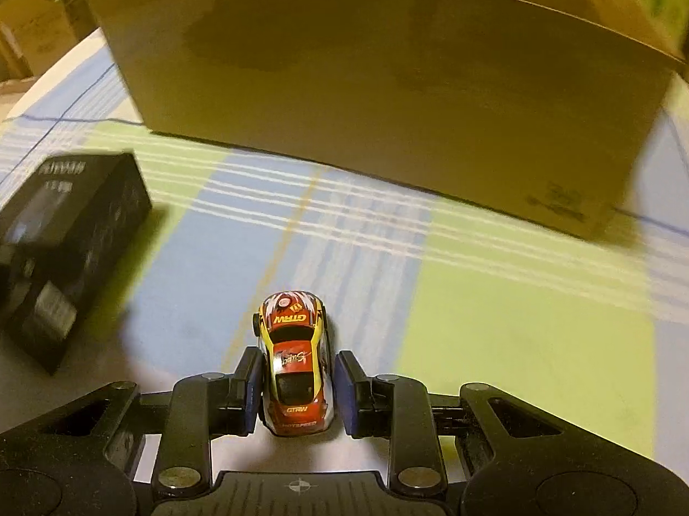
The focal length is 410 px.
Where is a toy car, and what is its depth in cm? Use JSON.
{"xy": [296, 368], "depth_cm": 13.2}
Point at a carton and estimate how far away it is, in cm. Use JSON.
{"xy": [388, 92], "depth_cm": 18.3}
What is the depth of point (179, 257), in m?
0.225
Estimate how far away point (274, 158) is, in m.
0.261
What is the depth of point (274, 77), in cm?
20.5
